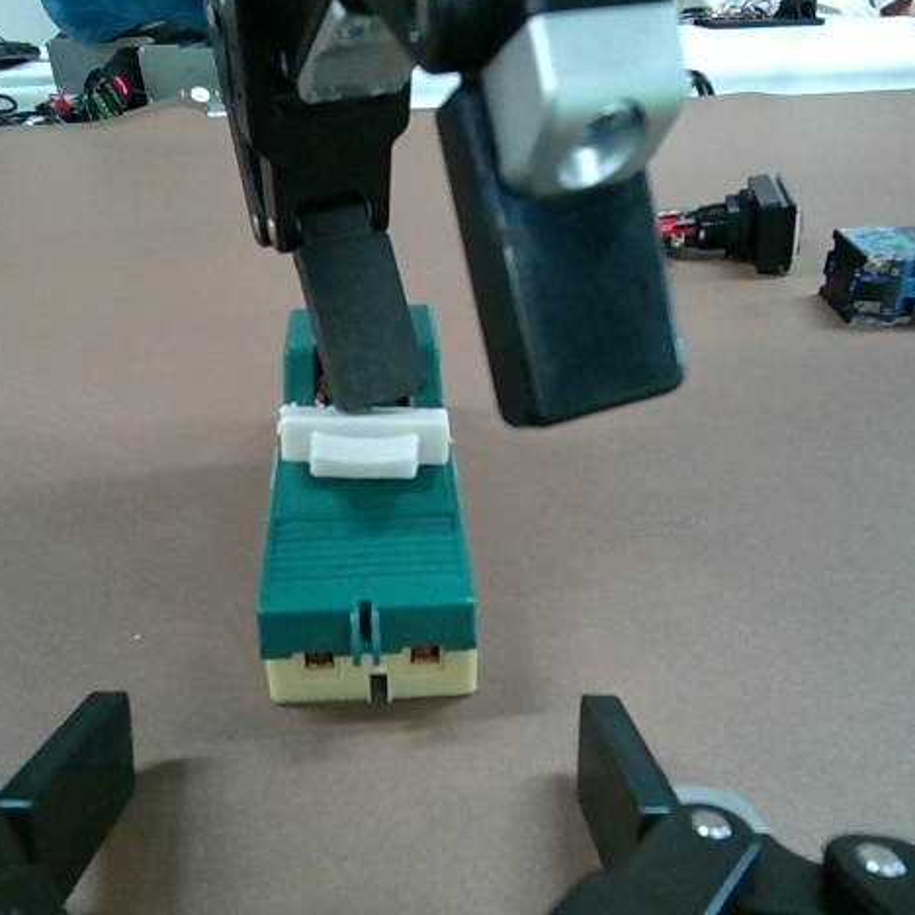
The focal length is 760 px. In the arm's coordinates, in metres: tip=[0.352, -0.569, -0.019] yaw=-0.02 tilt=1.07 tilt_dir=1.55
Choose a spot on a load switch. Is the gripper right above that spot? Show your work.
Load switch: pixel (366, 544)
Spot straight below the gripper: (353, 740)
Gap right in the image: about 0.004 m
Gap up in the image: about 0.019 m
Image right, in the arm's axes = (cos(yaw), sin(yaw)) = (cos(-0.02), sin(-0.02)) = (1.000, -0.020)
Image up, in the arm's axes = (-sin(yaw), cos(yaw)) = (0.020, 1.000)
Move = gap right * image right + gap up * image up = 0.004 * (1.000, -0.020) + 0.019 * (0.020, 1.000) = (0.004, 0.019) m
Target = tip + move = (0.352, -0.569) + (0.004, 0.019) = (0.356, -0.550) m
Length of the move = sqrt(0.004^2 + 0.019^2) = 0.019 m
Lined up (within 0.02 m)? 0.019 < 0.02, so yes
